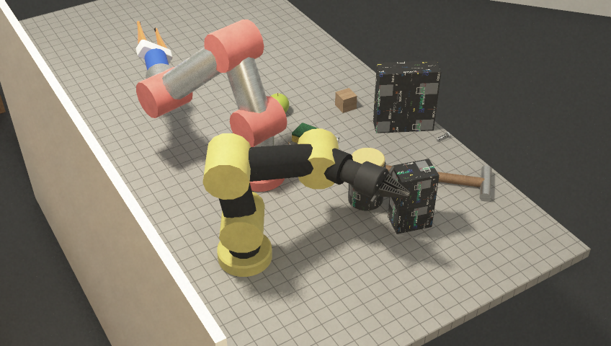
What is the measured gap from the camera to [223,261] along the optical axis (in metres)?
1.77

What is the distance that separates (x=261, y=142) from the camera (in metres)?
1.91

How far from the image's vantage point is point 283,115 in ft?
6.26

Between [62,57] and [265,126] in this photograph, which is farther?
[62,57]

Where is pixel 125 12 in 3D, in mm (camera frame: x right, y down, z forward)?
(-612, -546, 2688)

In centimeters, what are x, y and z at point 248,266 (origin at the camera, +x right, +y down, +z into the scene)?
(-12.6, 20.7, 175.4)

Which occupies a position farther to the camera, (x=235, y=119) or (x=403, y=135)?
(x=403, y=135)

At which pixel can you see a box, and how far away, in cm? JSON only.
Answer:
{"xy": [419, 199], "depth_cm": 182.1}

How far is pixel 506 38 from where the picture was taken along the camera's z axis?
400.7 cm

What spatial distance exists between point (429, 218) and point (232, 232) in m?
0.48

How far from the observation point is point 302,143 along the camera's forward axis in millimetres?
1786

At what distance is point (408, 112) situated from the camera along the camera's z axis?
213.6 cm

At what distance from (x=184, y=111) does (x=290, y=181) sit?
1.417 ft

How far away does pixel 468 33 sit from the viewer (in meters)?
4.04

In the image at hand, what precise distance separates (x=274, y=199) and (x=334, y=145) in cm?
26.8

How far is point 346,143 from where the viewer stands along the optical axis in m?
2.14

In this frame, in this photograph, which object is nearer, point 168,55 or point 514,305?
point 168,55

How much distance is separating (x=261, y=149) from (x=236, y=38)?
0.30m
